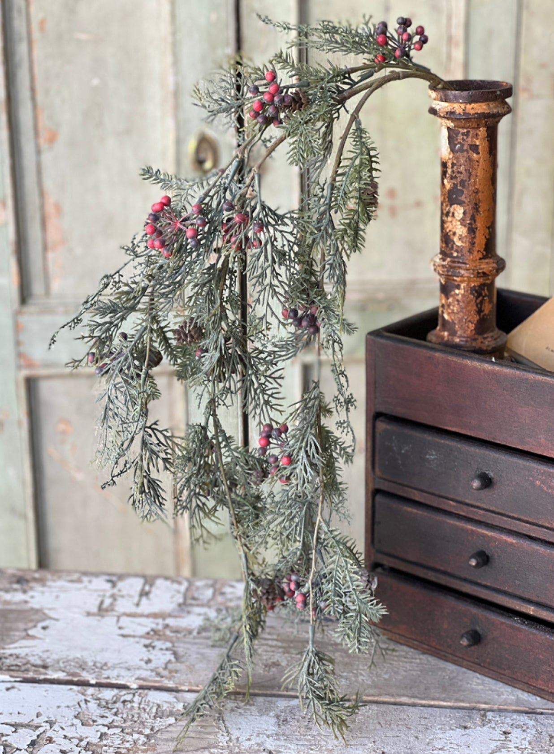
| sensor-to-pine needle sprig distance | 112 cm |
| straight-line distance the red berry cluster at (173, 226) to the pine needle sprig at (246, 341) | 12 cm |
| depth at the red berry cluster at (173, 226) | 106 cm |
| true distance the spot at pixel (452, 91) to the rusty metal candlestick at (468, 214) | 10 cm |
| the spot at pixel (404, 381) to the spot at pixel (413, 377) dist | 1 cm |
